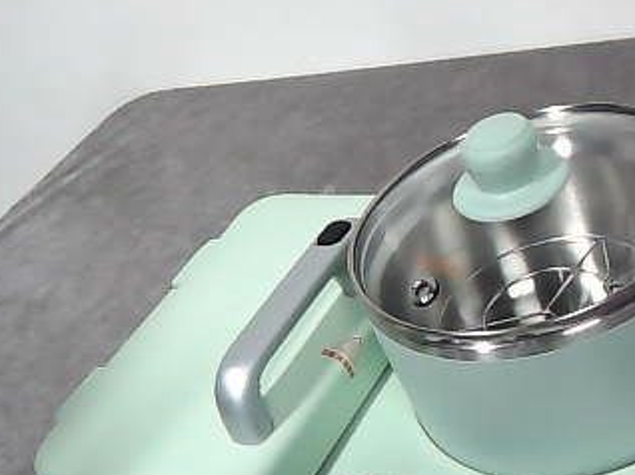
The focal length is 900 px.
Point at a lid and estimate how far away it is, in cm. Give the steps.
Location: (536, 230)
Endpoints: (518, 114), (548, 349)
Size in the image = √((548 − 518)² + (349 − 114)²) = 237 px
Actual size ≈ 9.7 cm
Depth = focal length × actual size / size in the image = 900 × 9.7 / 237 = 36.8 cm
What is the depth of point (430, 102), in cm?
80.2
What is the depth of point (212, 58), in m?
1.009
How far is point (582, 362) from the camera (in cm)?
34.8
